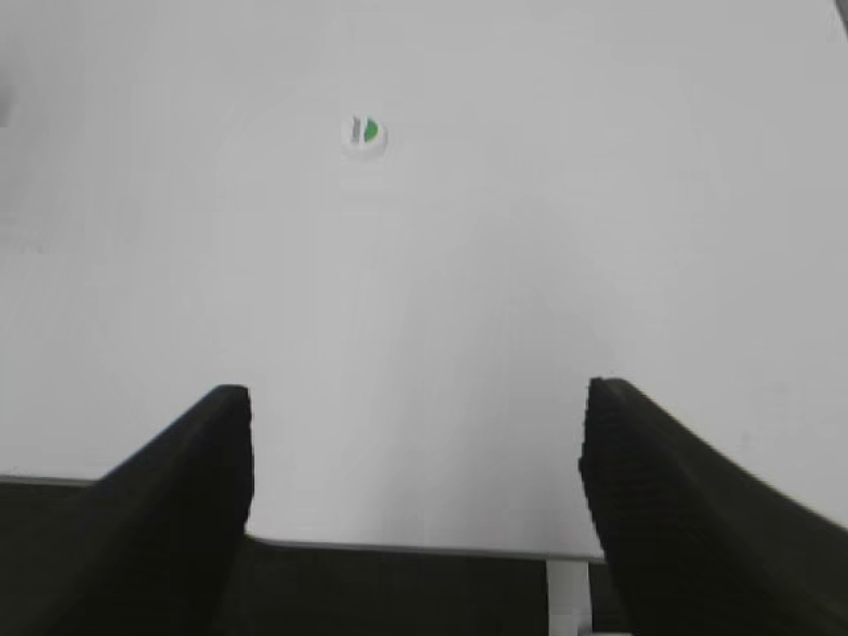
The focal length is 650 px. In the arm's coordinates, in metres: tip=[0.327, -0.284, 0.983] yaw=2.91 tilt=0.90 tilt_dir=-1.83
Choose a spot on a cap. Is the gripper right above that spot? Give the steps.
Cap: pixel (365, 133)
Where the gripper would land: (398, 551)
Offset right in the picture ≈ -0.023 m
Offset up in the picture ≈ 0.255 m
Picture right, in the arm's axes = (cos(yaw), sin(yaw)) = (cos(2.91), sin(2.91)) = (-0.973, 0.230)
Picture up, in the arm's axes = (-sin(yaw), cos(yaw)) = (-0.230, -0.973)
Move = offset right · picture right + offset up · picture up = -0.023 · (-0.973, 0.230) + 0.255 · (-0.230, -0.973) = (-0.036, -0.253) m
Goal = tip + move = (0.327, -0.284) + (-0.036, -0.253) = (0.291, -0.537) m
Distance to move = √((-0.036)² + (-0.253)²) = 0.256 m
Lined up (within 0.02 m)? 0.256 ≥ 0.02, so no
